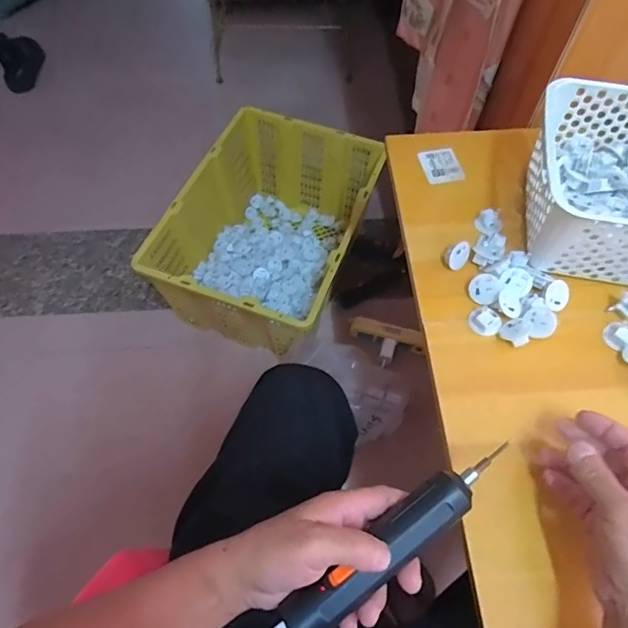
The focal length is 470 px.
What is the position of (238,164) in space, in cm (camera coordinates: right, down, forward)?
(-17.4, -34.4, 108.1)

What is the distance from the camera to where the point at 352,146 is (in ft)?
3.489

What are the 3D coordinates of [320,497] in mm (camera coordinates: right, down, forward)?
(5, 139, 354)

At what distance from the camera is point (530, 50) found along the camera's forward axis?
69.8cm

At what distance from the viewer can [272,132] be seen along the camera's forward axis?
3.595 ft

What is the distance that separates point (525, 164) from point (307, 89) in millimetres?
1266

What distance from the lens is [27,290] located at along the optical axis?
1121 millimetres

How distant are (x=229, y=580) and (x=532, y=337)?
36.4 centimetres

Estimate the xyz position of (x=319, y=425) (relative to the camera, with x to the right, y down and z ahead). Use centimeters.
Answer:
(0.6, 13.7, 57.6)

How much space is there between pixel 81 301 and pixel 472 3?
0.965 m

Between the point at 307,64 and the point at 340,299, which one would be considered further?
the point at 307,64

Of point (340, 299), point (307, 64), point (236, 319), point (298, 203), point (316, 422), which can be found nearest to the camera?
point (316, 422)

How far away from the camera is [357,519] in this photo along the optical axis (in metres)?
0.356

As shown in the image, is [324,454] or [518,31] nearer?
[324,454]

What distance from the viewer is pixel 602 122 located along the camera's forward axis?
551mm

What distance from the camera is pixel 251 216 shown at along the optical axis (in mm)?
1199

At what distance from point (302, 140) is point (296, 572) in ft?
3.149

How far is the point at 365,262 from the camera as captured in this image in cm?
110.9

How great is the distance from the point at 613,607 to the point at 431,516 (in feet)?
0.439

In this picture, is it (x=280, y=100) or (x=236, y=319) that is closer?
(x=236, y=319)

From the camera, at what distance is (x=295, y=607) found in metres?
0.336

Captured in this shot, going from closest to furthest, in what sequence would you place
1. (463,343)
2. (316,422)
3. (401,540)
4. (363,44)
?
(401,540)
(463,343)
(316,422)
(363,44)

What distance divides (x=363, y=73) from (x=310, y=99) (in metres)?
0.258
